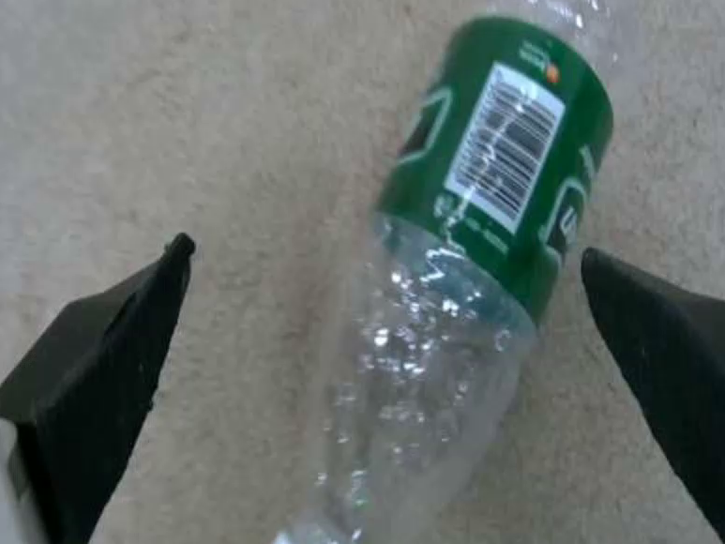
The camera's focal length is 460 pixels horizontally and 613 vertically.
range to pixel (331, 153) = 20 cm
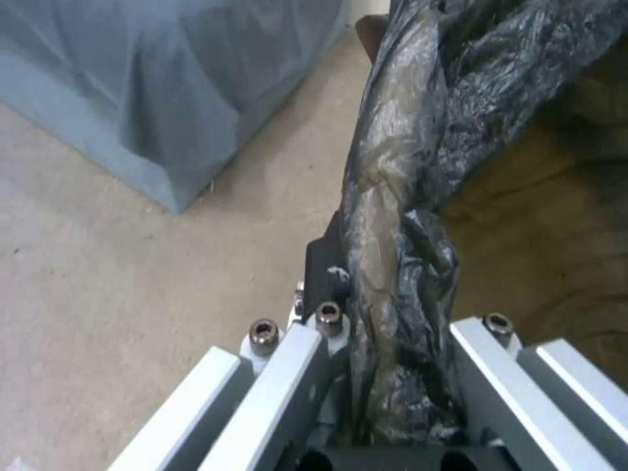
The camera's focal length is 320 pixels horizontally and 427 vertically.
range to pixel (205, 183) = 62 cm
